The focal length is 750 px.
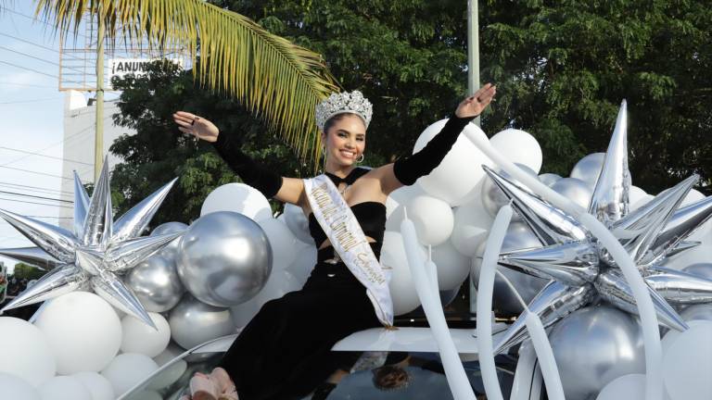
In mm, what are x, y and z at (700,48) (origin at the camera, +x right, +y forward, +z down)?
(5284, 11508, -2325)

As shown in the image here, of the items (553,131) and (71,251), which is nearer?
(71,251)

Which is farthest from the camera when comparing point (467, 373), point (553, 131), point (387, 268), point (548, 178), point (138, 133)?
point (138, 133)

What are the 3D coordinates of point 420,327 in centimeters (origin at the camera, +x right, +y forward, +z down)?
(22, 260, 44)

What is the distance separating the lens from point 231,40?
21.9ft

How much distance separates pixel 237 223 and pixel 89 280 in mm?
681

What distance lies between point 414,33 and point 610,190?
10.4 m

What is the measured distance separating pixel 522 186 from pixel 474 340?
19.5 inches

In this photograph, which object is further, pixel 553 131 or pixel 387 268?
pixel 553 131

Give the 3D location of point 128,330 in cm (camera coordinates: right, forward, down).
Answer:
(-101, 334, 58)

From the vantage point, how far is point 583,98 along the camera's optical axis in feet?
37.0

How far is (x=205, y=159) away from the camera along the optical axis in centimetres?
1318

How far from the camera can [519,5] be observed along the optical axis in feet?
41.6

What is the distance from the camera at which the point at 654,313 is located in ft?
4.15

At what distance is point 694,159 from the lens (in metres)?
13.0

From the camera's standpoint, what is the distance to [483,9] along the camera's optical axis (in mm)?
12992

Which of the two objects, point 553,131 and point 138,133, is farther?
point 138,133

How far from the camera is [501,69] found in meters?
11.2

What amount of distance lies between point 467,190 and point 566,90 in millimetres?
8679

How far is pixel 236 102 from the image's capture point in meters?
13.9

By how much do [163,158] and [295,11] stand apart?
5583 millimetres

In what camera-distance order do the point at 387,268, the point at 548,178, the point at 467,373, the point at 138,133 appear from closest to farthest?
1. the point at 467,373
2. the point at 387,268
3. the point at 548,178
4. the point at 138,133

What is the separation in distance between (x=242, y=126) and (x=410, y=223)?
503 inches
